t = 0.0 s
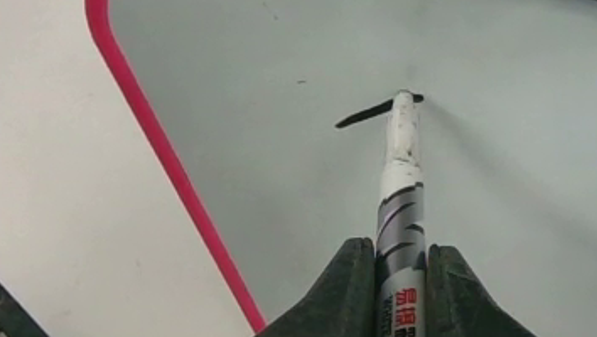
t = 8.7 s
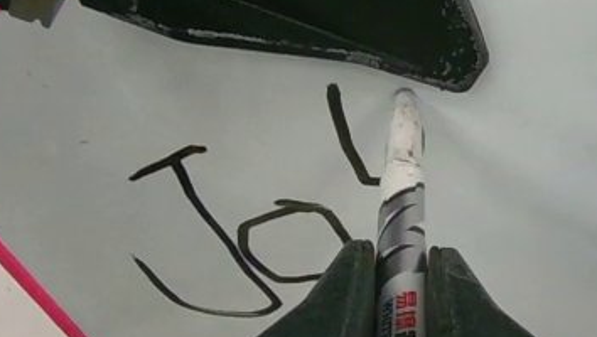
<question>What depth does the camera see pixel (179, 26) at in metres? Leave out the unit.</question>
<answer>0.150</answer>
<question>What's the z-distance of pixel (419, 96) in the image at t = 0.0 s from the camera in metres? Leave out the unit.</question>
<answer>0.188</answer>
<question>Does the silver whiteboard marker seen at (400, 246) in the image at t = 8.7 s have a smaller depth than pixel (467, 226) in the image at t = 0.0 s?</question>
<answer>Yep.</answer>
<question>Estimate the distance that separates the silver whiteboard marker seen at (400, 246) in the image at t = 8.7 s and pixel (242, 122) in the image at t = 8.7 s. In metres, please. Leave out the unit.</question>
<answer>0.078</answer>
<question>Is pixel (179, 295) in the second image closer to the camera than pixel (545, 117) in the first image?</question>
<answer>Nope.</answer>
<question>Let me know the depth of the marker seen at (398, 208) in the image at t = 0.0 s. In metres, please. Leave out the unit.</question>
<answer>0.143</answer>
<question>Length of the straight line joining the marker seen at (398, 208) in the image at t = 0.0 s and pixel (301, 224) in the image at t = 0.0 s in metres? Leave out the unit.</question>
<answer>0.087</answer>
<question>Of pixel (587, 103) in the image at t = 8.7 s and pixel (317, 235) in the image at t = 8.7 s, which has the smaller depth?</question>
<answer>pixel (587, 103) in the image at t = 8.7 s</answer>
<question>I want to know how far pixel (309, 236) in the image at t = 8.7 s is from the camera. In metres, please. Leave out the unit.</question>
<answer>0.225</answer>
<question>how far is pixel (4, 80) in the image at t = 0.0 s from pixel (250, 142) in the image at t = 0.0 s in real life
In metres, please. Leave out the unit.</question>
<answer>0.393</answer>
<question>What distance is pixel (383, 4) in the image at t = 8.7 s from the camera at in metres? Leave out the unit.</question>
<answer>0.153</answer>
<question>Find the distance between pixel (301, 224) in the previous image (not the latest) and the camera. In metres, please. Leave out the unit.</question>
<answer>0.227</answer>
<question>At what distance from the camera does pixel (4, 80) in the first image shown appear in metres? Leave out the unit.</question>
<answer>0.551</answer>
